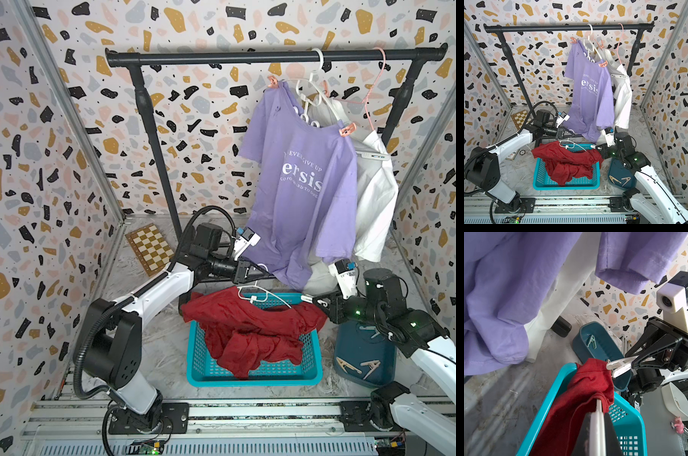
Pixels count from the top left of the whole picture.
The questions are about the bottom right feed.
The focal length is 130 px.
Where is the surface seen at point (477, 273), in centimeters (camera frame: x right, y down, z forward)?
(-13.7, -9.4, 21.4)

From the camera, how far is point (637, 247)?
13.3 cm

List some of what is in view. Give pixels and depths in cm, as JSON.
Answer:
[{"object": "white clothespin", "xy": [618, 365], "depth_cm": 20.2}]

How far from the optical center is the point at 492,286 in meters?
0.217

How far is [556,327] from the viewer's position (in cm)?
41.0

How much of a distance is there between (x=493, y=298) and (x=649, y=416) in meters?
0.650

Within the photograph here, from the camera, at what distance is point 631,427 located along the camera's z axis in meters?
0.301

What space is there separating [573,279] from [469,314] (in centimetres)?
17.5

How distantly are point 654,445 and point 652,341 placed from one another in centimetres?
46.9

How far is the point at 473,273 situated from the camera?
21.6 centimetres

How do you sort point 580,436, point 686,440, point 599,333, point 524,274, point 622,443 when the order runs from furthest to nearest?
point 686,440, point 599,333, point 622,443, point 524,274, point 580,436

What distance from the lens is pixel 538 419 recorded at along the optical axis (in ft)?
0.595

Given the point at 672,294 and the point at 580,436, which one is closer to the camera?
the point at 580,436

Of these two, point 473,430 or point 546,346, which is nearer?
point 473,430

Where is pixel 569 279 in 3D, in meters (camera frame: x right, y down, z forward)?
(-0.011, -0.120, 0.263)

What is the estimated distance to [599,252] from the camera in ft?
0.477

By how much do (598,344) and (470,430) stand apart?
41.4 cm

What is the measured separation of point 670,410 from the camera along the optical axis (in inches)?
23.82
